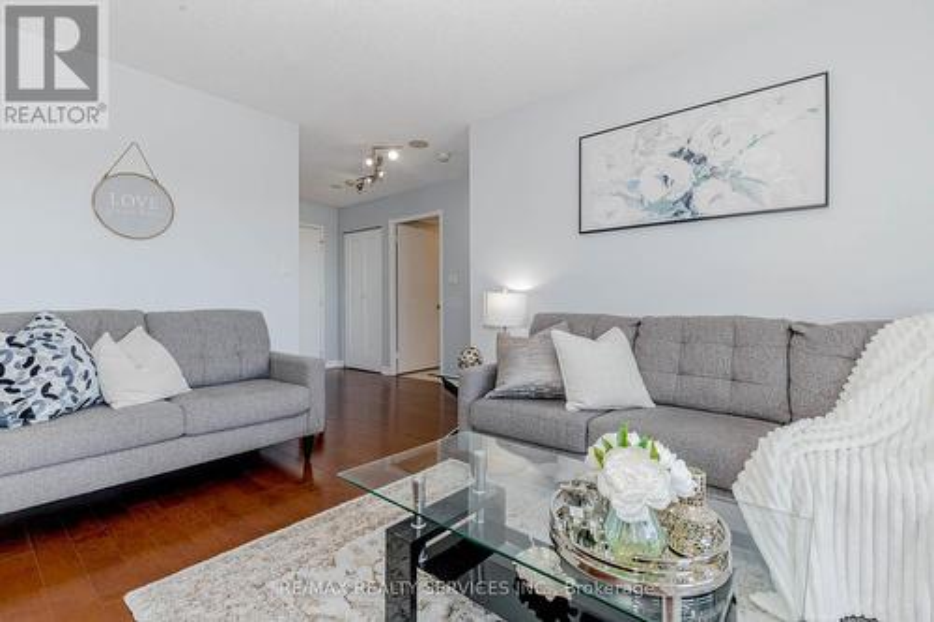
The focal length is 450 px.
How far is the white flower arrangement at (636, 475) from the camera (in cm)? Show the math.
Edges: (621, 428), (662, 510)
True size ≈ 20.9 cm
Apparent size = √((662 - 621)² + (510 - 428)²) = 92 px
Depth = focal length × true size / apparent size = 450 × 20.9 / 92 = 102.2 cm
